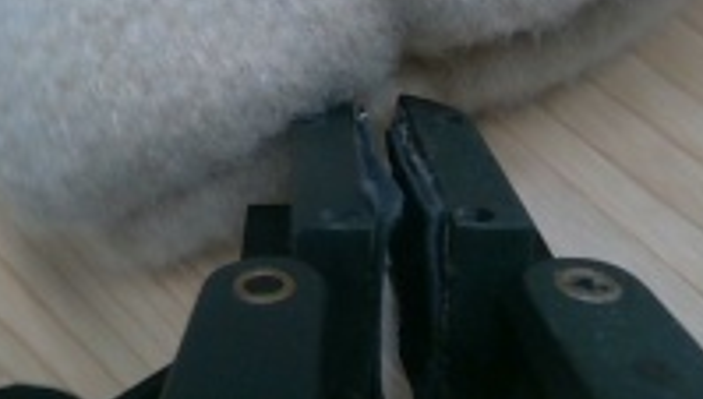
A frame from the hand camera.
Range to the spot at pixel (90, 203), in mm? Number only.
91
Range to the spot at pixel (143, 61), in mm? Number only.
86
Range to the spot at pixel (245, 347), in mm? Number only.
63
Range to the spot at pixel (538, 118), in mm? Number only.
110
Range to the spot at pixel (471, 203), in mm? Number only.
78
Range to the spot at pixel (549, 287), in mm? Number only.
71
